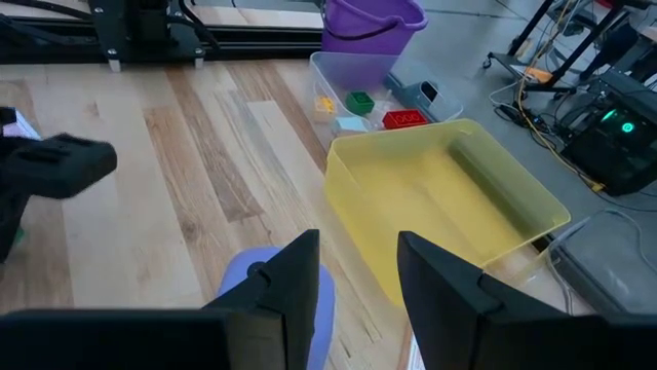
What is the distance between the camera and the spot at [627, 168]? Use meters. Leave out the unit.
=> 2.219
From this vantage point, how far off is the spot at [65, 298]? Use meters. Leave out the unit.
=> 0.252
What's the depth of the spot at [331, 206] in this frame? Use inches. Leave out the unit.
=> 15.3
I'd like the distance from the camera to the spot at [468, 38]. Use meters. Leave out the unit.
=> 3.580
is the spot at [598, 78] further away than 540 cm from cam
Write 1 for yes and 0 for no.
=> 0
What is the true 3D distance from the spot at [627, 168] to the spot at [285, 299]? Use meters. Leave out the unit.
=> 2.948
